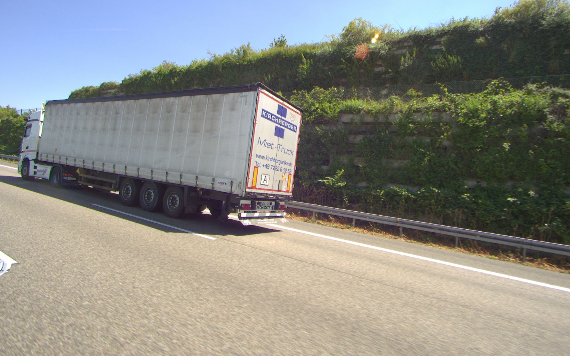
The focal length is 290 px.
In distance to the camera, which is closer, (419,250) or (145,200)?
(419,250)

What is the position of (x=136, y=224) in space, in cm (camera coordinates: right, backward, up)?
(-398, -777, -98)

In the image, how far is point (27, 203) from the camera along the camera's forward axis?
8.80 meters

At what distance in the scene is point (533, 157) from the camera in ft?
40.6

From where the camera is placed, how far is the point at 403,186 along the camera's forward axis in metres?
14.9

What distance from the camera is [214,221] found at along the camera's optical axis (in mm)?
10002

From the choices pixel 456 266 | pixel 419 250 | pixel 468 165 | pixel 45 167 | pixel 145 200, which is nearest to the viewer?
pixel 456 266

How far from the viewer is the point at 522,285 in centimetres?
659

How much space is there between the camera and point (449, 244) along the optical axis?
12.7 metres

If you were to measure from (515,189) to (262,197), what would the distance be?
11.4m

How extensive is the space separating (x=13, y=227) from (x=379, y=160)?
14573 millimetres

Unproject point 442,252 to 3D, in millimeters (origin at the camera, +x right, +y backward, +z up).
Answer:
(5257, -9853, -2156)

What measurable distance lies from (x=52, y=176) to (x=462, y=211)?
19045mm

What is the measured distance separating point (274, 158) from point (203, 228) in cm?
294

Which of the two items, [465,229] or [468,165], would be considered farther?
[468,165]

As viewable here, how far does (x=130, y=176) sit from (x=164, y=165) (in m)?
1.95

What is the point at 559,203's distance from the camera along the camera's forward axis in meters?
11.3

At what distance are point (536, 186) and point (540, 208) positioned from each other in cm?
136

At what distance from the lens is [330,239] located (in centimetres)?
992

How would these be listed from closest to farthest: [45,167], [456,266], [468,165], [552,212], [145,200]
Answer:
[456,266]
[145,200]
[552,212]
[468,165]
[45,167]

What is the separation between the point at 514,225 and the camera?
11.7 m

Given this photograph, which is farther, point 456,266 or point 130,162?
point 130,162

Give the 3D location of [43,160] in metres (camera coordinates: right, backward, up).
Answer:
(-12.13, -14.62, 1.21)
